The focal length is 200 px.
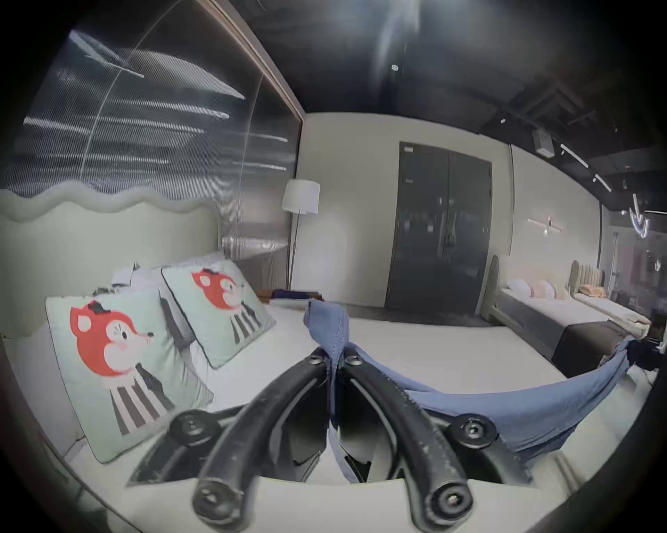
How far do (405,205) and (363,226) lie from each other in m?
0.618

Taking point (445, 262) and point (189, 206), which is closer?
point (189, 206)

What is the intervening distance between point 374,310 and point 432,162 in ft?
7.049

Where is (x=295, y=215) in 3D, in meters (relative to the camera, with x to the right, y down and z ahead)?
(-0.522, -0.699, 2.588)

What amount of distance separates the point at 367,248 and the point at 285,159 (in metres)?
1.532

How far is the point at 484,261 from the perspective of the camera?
7.533 feet

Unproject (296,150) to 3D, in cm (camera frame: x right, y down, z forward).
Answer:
(-52.4, -162.7, 242.8)

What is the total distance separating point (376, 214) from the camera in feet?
8.028

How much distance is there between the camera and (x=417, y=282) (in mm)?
2514

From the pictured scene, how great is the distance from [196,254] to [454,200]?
284.7 centimetres

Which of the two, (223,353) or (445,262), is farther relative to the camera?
(445,262)

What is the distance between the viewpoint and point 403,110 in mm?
2036

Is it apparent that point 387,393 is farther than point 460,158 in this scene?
No

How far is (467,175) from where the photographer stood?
7.044 feet

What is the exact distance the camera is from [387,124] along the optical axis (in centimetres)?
220.9

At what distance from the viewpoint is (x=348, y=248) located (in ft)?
8.422

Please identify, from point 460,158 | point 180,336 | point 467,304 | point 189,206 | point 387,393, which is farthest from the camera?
point 467,304

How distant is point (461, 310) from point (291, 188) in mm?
2742

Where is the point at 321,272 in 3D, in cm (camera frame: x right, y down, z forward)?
(-16.0, 6.7, 266.6)

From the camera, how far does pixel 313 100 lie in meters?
2.229

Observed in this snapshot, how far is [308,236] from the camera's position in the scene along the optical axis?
2.616 metres

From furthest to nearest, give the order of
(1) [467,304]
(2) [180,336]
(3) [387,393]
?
(1) [467,304] > (2) [180,336] > (3) [387,393]

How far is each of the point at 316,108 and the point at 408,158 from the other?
1.525m
